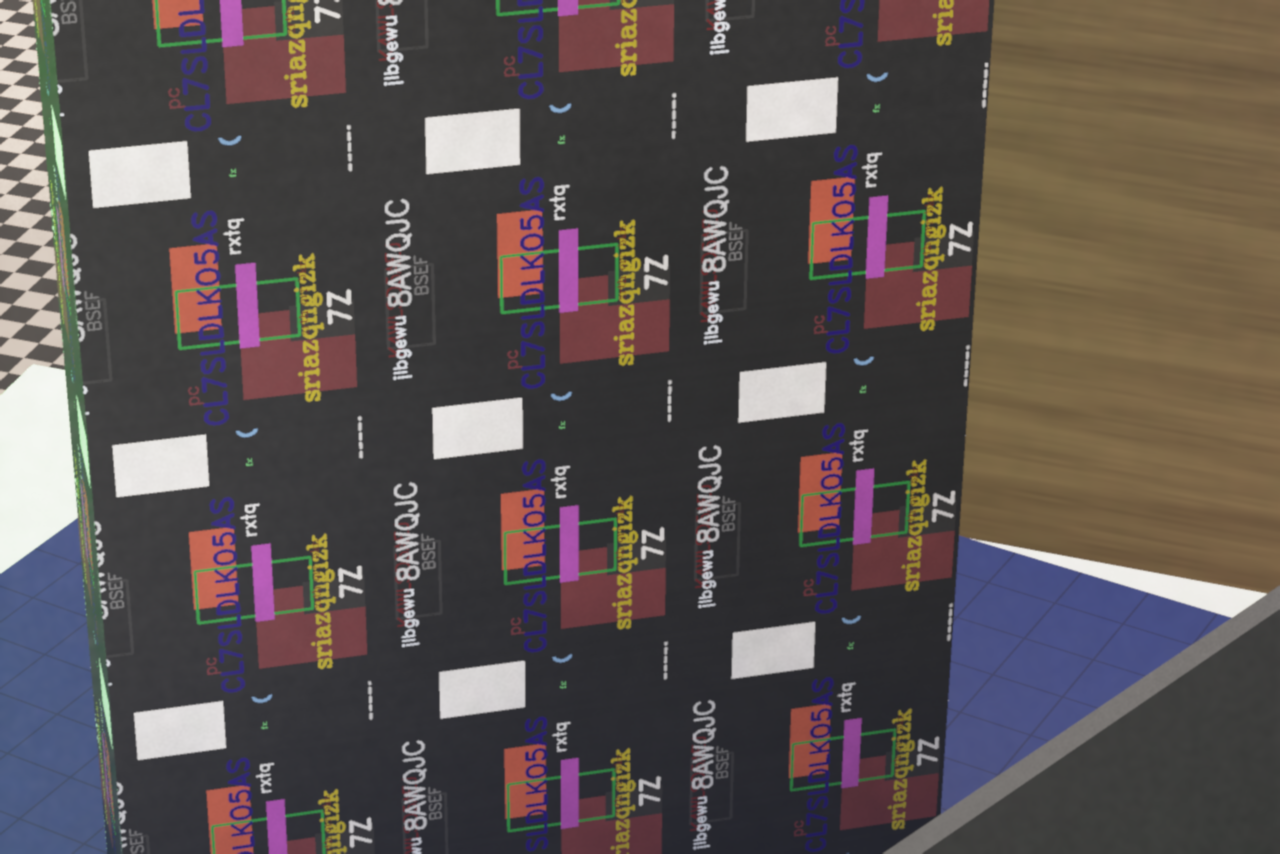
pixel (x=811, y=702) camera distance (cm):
81.1
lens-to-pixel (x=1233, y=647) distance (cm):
67.5
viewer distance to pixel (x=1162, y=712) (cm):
66.3
